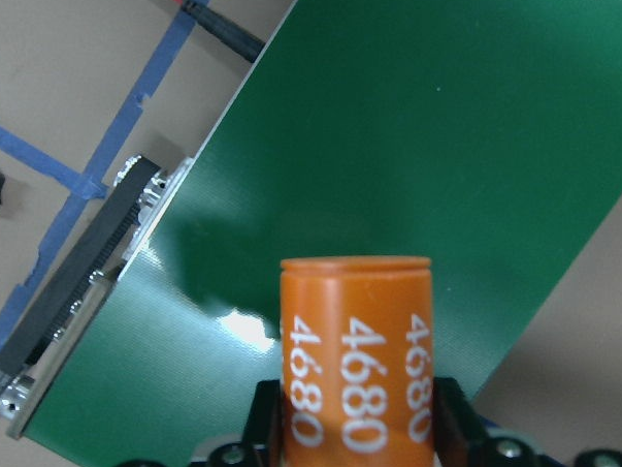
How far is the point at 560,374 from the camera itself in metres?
0.282

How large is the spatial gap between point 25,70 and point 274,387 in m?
0.202

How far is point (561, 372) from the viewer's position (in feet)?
0.924

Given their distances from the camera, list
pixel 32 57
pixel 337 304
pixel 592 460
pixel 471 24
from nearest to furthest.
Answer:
1. pixel 592 460
2. pixel 337 304
3. pixel 471 24
4. pixel 32 57

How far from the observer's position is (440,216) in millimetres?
189

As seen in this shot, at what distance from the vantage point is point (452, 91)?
0.599 feet

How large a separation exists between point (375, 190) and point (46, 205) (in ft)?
0.566

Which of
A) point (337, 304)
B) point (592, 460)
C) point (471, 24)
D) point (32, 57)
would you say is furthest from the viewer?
point (32, 57)

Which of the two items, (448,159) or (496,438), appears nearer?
(496,438)

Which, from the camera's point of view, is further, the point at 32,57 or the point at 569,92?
the point at 32,57

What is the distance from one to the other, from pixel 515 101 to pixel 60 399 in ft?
0.699

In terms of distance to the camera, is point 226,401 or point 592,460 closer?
point 592,460

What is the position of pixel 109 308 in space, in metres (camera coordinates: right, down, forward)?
(-0.078, 0.029, 0.186)

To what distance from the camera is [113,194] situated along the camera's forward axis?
0.206 m

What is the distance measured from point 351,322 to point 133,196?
0.123 metres

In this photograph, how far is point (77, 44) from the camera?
237 millimetres

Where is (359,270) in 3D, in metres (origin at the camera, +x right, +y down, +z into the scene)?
(0.013, 0.010, 0.132)

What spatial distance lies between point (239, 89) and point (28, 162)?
133 mm

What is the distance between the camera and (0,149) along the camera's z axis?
0.242 meters

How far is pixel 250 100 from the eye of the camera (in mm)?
178

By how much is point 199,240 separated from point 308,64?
78 millimetres

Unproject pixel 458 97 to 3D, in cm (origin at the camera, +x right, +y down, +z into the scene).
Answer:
(5.7, -5.2, 18.3)

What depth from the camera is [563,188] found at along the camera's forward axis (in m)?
0.191
